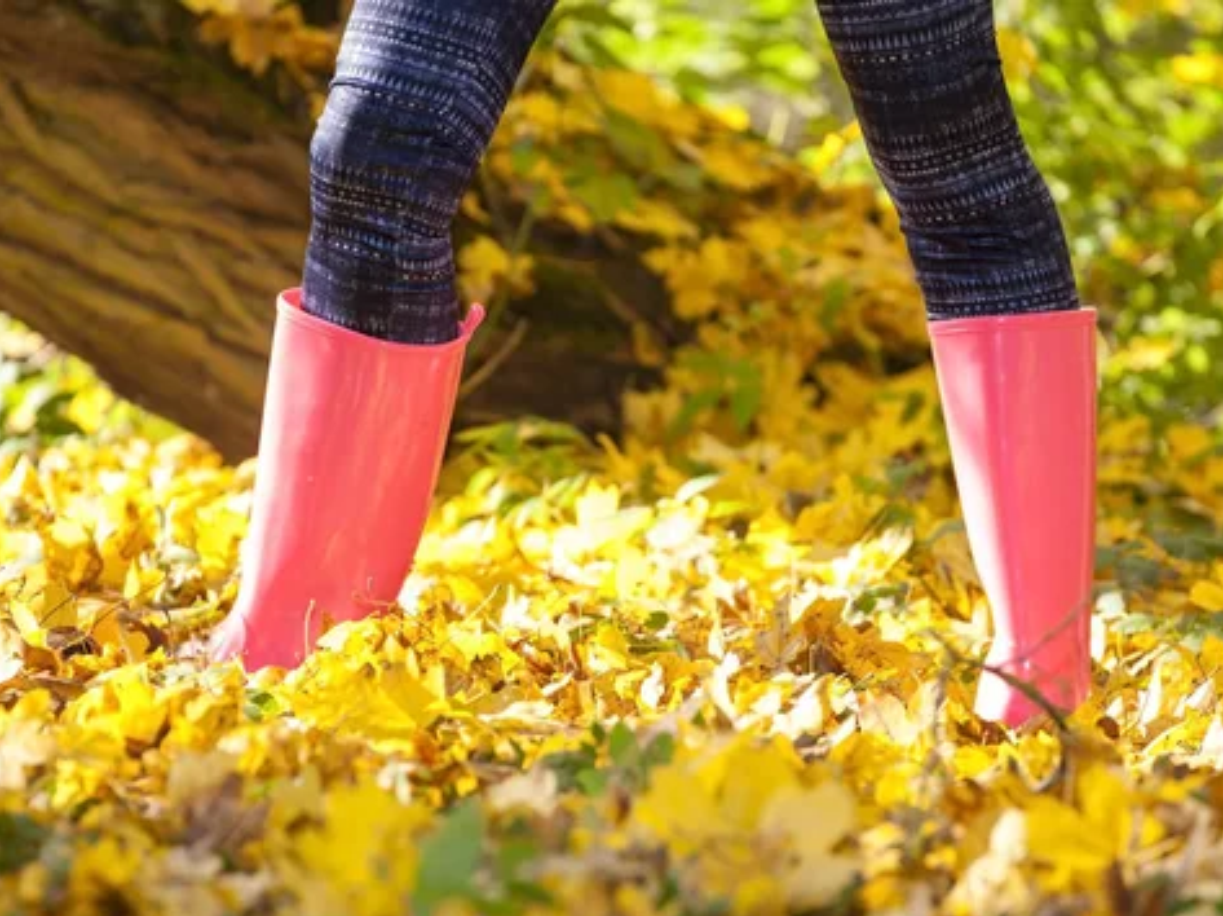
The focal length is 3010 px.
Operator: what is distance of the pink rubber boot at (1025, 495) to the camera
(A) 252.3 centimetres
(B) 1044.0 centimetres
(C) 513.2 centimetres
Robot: A
